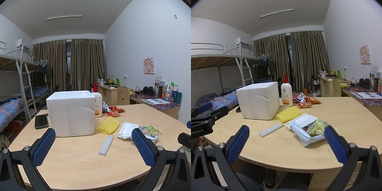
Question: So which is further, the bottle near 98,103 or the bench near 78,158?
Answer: the bottle

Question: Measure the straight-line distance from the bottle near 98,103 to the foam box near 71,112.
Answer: 226 millimetres

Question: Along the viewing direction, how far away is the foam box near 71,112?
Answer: 308 millimetres

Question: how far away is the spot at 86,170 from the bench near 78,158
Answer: 50 millimetres

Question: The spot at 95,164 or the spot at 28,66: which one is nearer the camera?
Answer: the spot at 95,164

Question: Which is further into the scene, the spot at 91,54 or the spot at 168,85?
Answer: the spot at 91,54

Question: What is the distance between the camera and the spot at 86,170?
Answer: 177 millimetres

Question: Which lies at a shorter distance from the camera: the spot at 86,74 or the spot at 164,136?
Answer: the spot at 164,136

